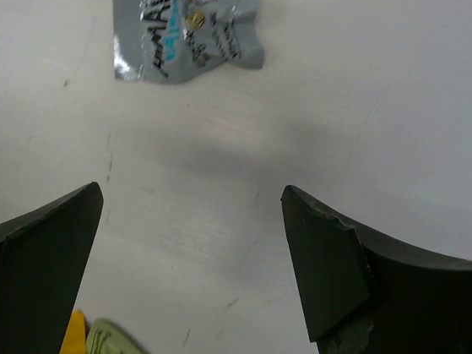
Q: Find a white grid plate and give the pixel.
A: I don't see any white grid plate in this image.
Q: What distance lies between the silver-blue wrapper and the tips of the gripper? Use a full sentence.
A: The distance from the fingertips to the silver-blue wrapper is 4.9 inches.
